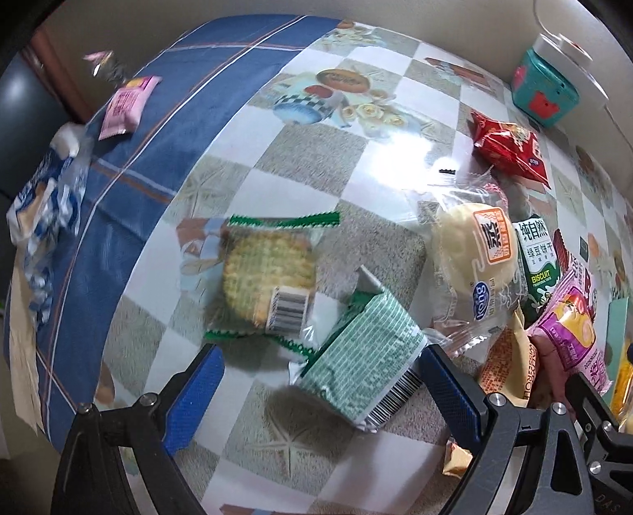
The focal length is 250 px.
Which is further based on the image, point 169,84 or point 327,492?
point 169,84

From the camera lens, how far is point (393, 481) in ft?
0.350

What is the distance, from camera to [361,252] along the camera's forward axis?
15.1 cm

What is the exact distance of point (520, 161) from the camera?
13.7cm

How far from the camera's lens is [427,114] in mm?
190

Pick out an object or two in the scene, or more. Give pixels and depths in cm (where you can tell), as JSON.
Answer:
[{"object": "green striped packet", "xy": [363, 360], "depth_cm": 10.8}, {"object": "clear cracker packet", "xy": [268, 278]}, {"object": "table", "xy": [322, 166], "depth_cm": 16.9}]

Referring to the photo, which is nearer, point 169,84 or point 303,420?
point 303,420

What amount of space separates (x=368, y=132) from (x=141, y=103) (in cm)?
23.8

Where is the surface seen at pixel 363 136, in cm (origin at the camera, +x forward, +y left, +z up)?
(17.8, -3.5, 9.4)

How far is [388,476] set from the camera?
0.108m

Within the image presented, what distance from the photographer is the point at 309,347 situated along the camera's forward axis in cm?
13.3

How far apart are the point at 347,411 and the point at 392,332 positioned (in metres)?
0.044

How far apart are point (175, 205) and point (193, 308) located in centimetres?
7.8

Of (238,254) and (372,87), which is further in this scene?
(372,87)

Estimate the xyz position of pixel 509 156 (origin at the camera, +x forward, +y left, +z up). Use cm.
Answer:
(13.8, -14.3, 7.9)

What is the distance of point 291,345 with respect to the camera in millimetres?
127

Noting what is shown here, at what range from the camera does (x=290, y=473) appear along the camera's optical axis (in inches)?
4.33

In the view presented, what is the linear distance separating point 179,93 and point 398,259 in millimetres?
281
